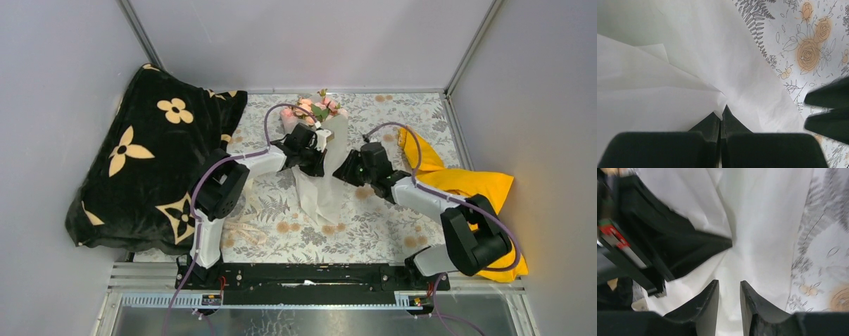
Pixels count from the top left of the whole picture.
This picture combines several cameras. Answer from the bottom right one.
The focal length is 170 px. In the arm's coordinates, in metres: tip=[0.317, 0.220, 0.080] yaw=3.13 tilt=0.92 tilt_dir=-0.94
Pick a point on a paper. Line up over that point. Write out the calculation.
Paper: pixel (758, 215)
Where the gripper would land: (766, 269)
Offset right in the picture ≈ -0.011 m
Offset up in the picture ≈ 0.065 m
Picture right, in the arm's axes = (cos(yaw), sin(yaw)) = (cos(3.13), sin(3.13)) = (-1.000, 0.012)
Picture up, in the arm's axes = (-sin(yaw), cos(yaw)) = (-0.012, -1.000)
Move = offset right · picture right + offset up · picture up = -0.011 · (-1.000, 0.012) + 0.065 · (-0.012, -1.000) = (0.010, -0.065) m
Target = tip + move = (0.317, 0.220) + (0.010, -0.065) = (0.327, 0.155) m
Length of the move = √(0.010² + (-0.065)²) = 0.066 m
Lined up before the move (within 0.02 m)? 0.066 ≥ 0.02, so no
